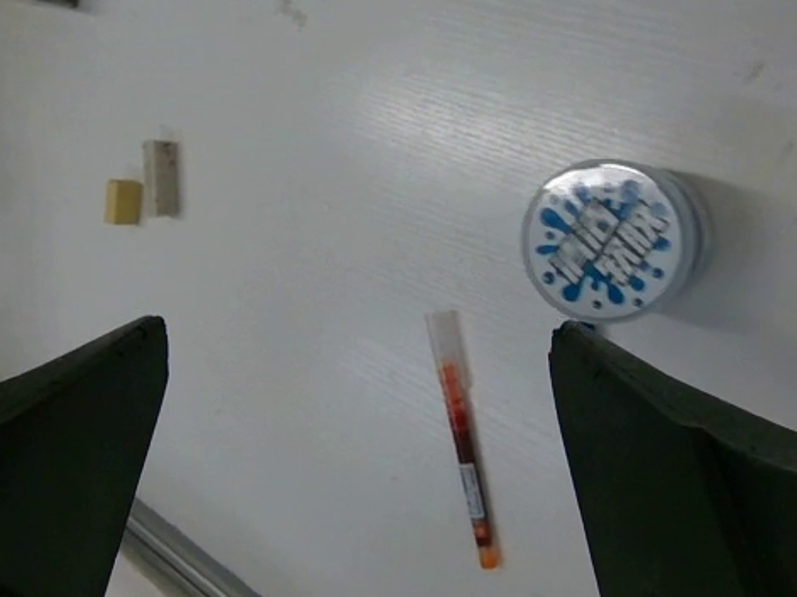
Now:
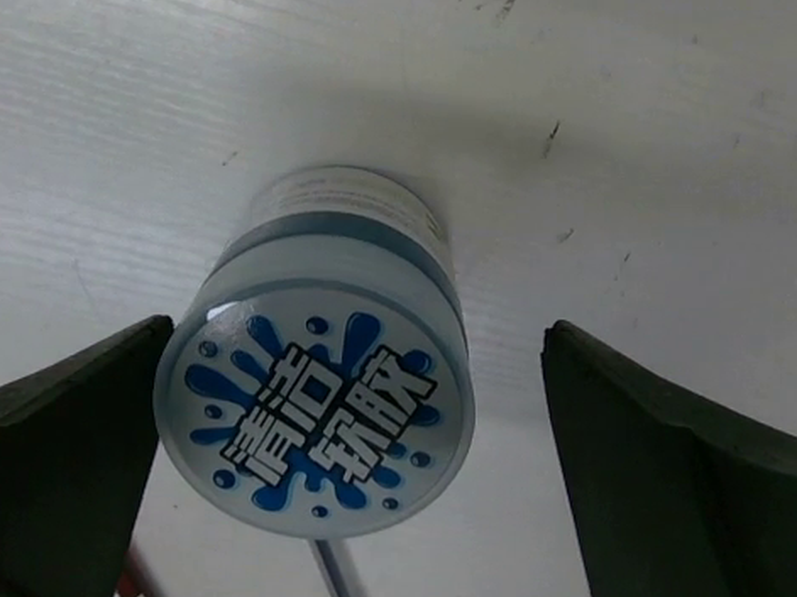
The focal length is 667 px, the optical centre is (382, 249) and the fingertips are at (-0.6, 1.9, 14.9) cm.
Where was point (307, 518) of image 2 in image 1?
[588, 307]
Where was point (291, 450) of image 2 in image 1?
[587, 263]
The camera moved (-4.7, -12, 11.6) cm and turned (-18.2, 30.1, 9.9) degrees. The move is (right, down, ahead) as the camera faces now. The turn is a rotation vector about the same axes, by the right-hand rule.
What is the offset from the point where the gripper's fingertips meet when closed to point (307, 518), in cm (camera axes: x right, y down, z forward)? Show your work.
Match in image 1: (588, 307)
Lens distortion: small
Corrected for the turn = (588, 307) rotated by (18.2, -30.1, -9.9) degrees = (216, 83)
Shift in y = 83 - 518 = -435 px
Pixels from centre = 83 - 249 = -166 px
Depth = (focal length * move down - pixels from centre * move ahead) / shift = (667 * (-12) - (-166) * 11.6) / (-435) = (-8004 - (-1925.6)) / (-435) = -6078.4 / (-435) = 14.0 cm
Right of the camera = (x - centre x) * depth / focal length = (307 - 382) * 14.0 / 667 = -1.6 cm
Down from the camera = (y - centre y) * depth / focal length = (518 - 249) * 14.0 / 667 = 5.6 cm
From the fingertips = (right, down, depth) - fingertips = (-1.6, 5.6, 14.0) - (-0.6, 1.9, 14.9) = (-1.0, 3.7, -0.9) cm
If I closed now, would that point be between the fingertips? maybe
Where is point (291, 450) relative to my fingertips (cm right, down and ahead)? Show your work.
Match in image 1: (587, 263)
Lens distortion: small
Corrected for the turn = (587, 263) rotated by (18.2, -30.1, -9.9) degrees = (207, 37)
Shift in y = 37 - 450 = -413 px
Pixels from centre = 37 - 249 = -212 px
Depth = (focal length * move down - pixels from centre * move ahead) / shift = (667 * (-12) - (-212) * 11.6) / (-413) = (-8004 - (-2459.2)) / (-413) = -5544.8 / (-413) = 13.4 cm
Right of the camera = (x - centre x) * depth / focal length = (291 - 382) * 13.4 / 667 = -1.8 cm
Down from the camera = (y - centre y) * depth / focal length = (450 - 249) * 13.4 / 667 = 4.0 cm
From the fingertips = (right, down, depth) - fingertips = (-1.8, 4.0, 13.4) - (-0.6, 1.9, 14.9) = (-1.2, 2.1, -1.5) cm
If I closed now, would that point be between the fingertips? maybe
